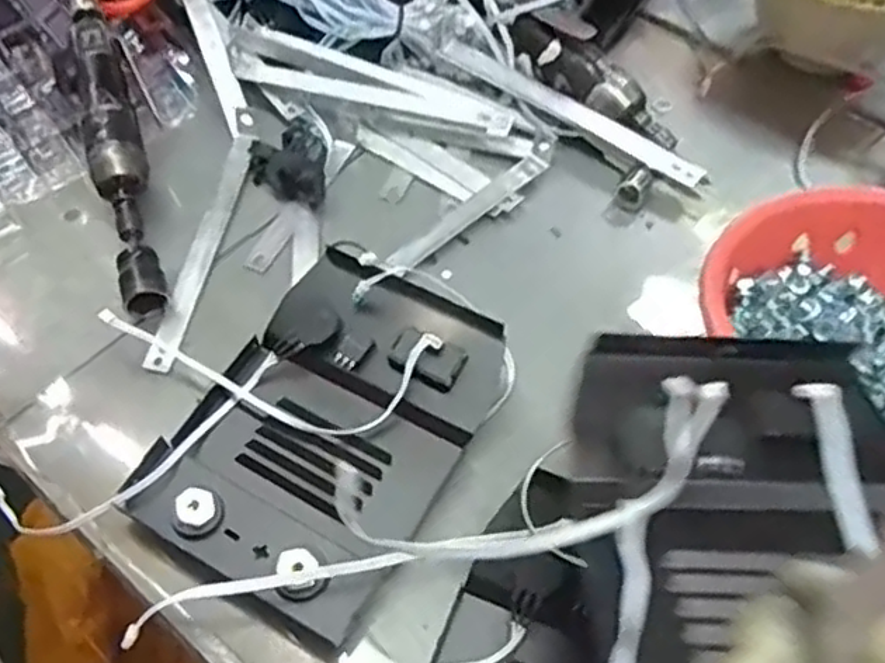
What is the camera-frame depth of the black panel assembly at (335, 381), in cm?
47.5
